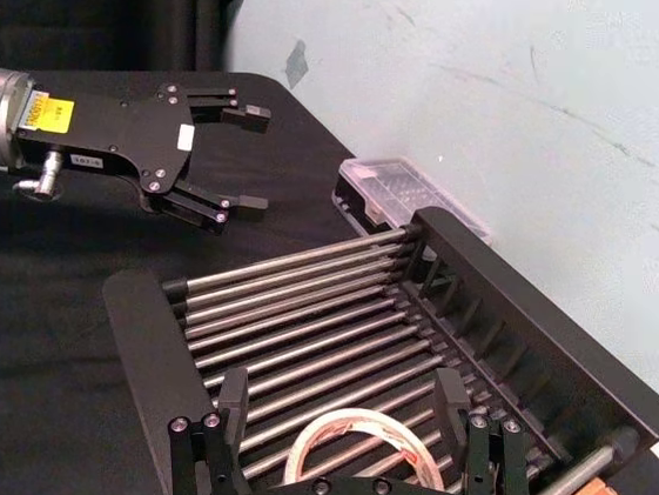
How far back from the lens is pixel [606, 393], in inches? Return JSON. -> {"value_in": 10.6}
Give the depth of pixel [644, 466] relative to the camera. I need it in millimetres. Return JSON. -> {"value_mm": 335}
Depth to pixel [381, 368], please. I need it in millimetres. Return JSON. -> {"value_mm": 348}
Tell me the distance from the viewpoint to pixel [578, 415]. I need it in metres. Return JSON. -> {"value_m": 0.290}
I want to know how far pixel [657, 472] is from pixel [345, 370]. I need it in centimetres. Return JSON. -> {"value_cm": 23.5}
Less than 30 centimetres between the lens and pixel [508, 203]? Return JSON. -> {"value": false}
